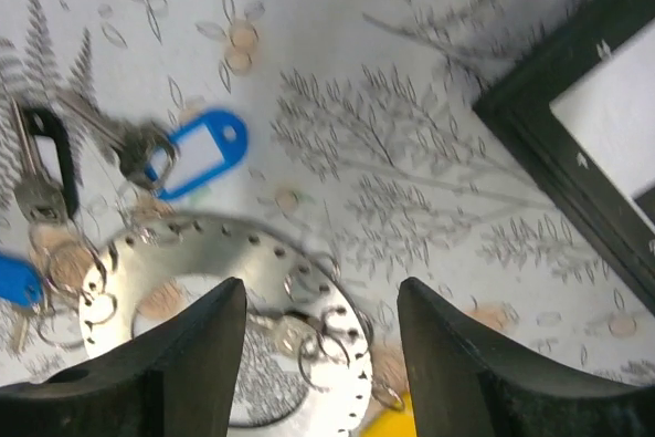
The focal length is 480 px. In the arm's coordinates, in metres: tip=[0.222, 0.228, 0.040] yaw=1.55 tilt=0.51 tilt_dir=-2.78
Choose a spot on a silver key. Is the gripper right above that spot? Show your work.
Silver key: at (38, 190)
Going straight down, the gripper lands at: (342, 238)
Offset right in the picture ≈ -0.127 m
Offset up in the picture ≈ 0.014 m
Picture right, in the arm's axes = (cos(yaw), sin(yaw)) = (cos(1.55), sin(1.55)) = (0.021, 1.000)
Picture up, in the arm's axes = (-sin(yaw), cos(yaw)) = (-1.000, 0.021)
Move = offset right × picture right + offset up × picture up = -0.127 × (0.021, 1.000) + 0.014 × (-1.000, 0.021) = (-0.017, -0.127) m
Target = tip + move = (0.222, 0.228) + (-0.017, -0.127) = (0.205, 0.101) m
Length of the move = √((-0.017)² + (-0.127)²) = 0.128 m
Lined up (within 0.02 m)? 0.128 ≥ 0.02, so no
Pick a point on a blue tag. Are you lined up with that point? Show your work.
Blue tag: at (4, 276)
Going straight down, the gripper lands at: (342, 238)
Offset right in the picture ≈ -0.159 m
Offset up in the picture ≈ -0.029 m
Picture right, in the arm's axes = (cos(yaw), sin(yaw)) = (cos(1.55), sin(1.55)) = (0.021, 1.000)
Picture up, in the arm's axes = (-sin(yaw), cos(yaw)) = (-1.000, 0.021)
Move = offset right × picture right + offset up × picture up = -0.159 × (0.021, 1.000) + (-0.029) × (-1.000, 0.021) = (0.026, -0.160) m
Target = tip + move = (0.222, 0.228) + (0.026, -0.160) = (0.248, 0.068) m
Length of the move = √(0.026² + (-0.160)²) = 0.162 m
Lined up (within 0.02 m)? 0.162 ≥ 0.02, so no
